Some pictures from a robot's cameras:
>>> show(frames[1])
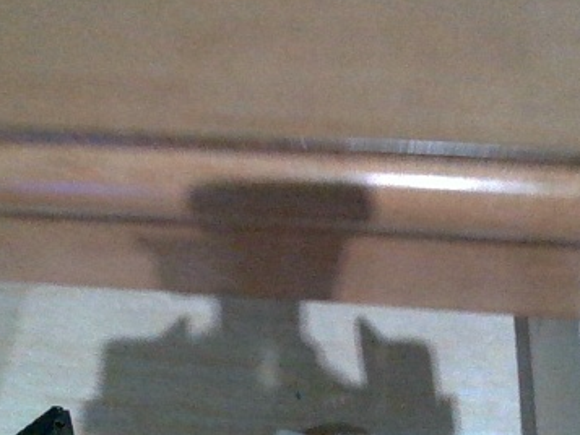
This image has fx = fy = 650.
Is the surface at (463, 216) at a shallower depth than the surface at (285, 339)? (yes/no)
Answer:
yes
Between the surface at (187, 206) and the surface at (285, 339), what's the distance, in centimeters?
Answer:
approximately 21.1 centimetres
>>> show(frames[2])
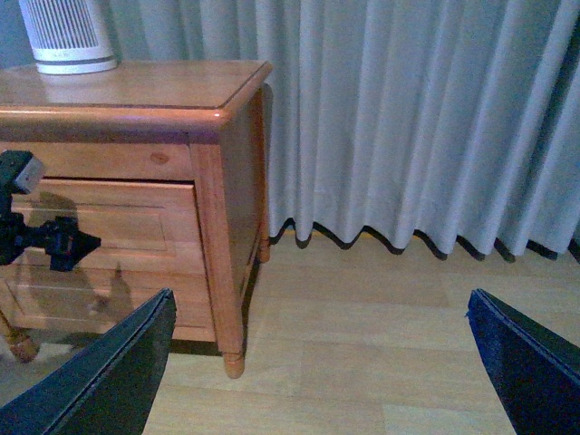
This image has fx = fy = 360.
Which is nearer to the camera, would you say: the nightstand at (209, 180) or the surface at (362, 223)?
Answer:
the nightstand at (209, 180)
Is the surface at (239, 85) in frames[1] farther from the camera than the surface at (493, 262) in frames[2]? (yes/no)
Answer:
no
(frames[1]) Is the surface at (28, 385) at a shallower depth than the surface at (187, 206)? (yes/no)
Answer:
no
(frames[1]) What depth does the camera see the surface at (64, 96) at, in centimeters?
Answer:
approximately 16.8 centimetres
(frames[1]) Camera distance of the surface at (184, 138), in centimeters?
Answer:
approximately 15.7 centimetres
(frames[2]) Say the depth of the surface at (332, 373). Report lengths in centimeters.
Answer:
approximately 69.6 centimetres
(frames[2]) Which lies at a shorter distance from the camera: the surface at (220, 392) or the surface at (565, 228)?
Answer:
the surface at (220, 392)
